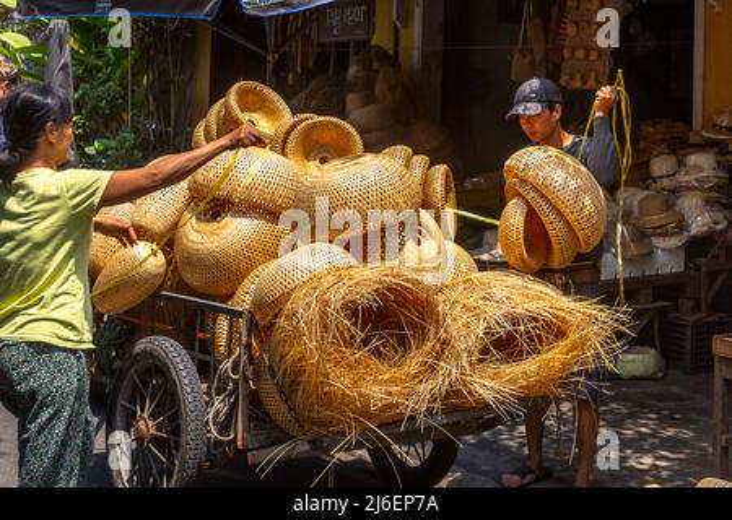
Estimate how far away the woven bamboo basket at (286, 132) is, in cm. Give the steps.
Edge pixels: (308, 113), (272, 150)
Actual size ≈ 26.7 cm
Size in pixels = √((308 - 272)² + (150 - 113)²) = 52 px
Focal length ≈ 1140 px
Depth = focal length × actual size / size in pixels = 1140 × 26.7 / 52 = 585.3 cm
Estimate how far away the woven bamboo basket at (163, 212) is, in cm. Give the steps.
Edge pixels: (188, 179), (140, 238)
Actual size ≈ 37.2 cm
Size in pixels = √((188 - 140)² + (238 - 179)²) = 76 px
Depth = focal length × actual size / size in pixels = 1140 × 37.2 / 76 = 558.0 cm
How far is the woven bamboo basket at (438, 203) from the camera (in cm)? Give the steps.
Edge pixels: (435, 164), (453, 238)
Actual size ≈ 37.9 cm
Size in pixels = √((453 - 435)² + (238 - 164)²) = 76 px
Depth = focal length × actual size / size in pixels = 1140 × 37.9 / 76 = 568.5 cm
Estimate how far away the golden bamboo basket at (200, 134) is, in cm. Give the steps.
Edge pixels: (200, 120), (202, 146)
Actual size ≈ 15.2 cm
Size in pixels = √((202 - 200)² + (146 - 120)²) = 26 px
Depth = focal length × actual size / size in pixels = 1140 × 15.2 / 26 = 666.5 cm
